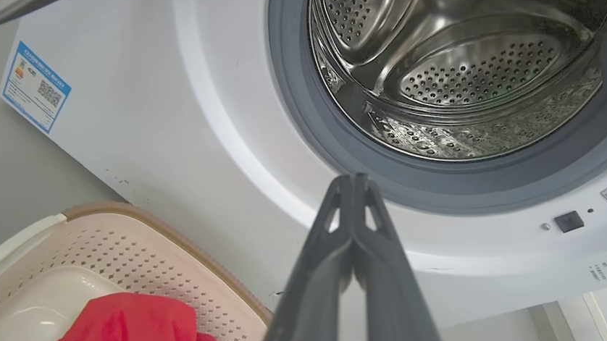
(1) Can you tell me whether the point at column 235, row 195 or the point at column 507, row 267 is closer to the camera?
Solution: The point at column 507, row 267 is nearer.
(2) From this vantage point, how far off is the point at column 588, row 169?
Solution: 11.5 in or so.
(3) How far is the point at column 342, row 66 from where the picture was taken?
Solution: Roughly 28.4 in from the viewpoint.
